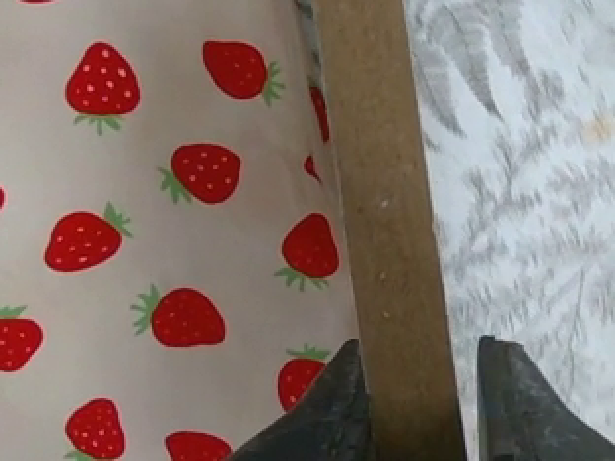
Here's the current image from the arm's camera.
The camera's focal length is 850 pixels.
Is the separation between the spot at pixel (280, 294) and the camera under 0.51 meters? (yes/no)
Yes
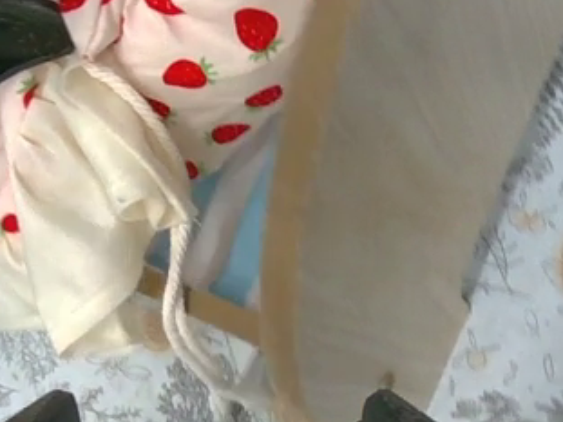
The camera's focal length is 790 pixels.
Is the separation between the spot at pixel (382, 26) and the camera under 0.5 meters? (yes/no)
Yes
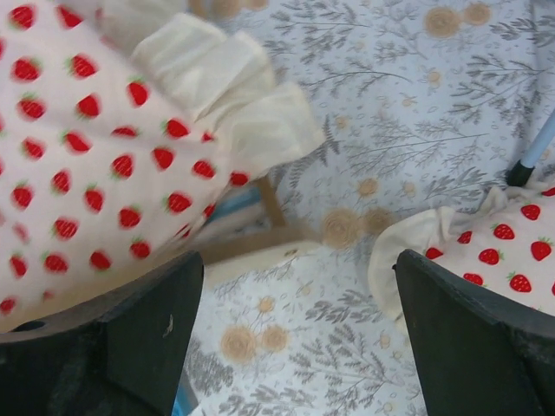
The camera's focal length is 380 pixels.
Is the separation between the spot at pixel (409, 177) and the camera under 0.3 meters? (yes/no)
No
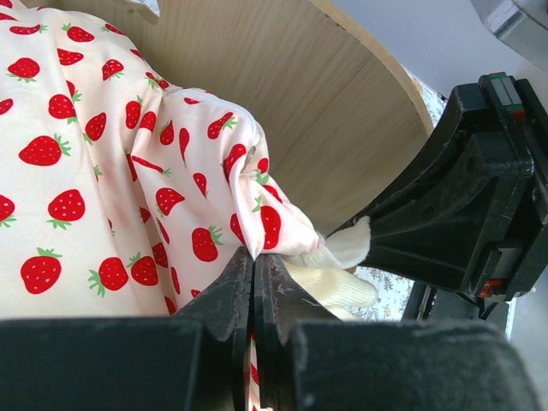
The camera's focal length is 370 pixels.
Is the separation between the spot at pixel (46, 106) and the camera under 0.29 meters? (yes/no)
Yes
